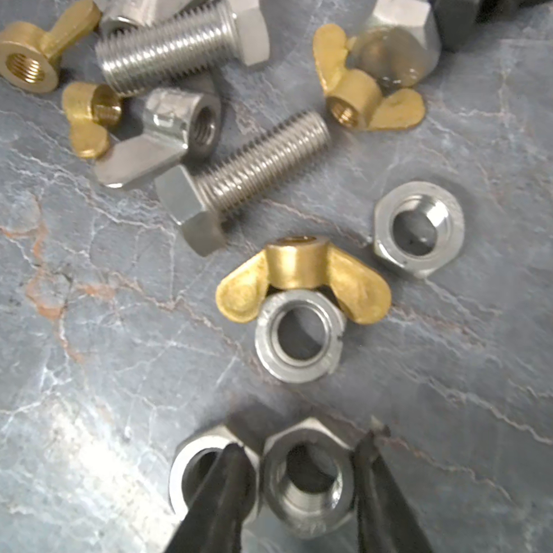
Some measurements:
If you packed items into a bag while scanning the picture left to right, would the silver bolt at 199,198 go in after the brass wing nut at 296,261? No
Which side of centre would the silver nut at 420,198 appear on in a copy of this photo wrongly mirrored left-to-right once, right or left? Left
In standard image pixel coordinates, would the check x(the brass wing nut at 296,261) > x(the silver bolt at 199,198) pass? Yes
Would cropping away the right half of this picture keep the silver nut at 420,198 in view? No
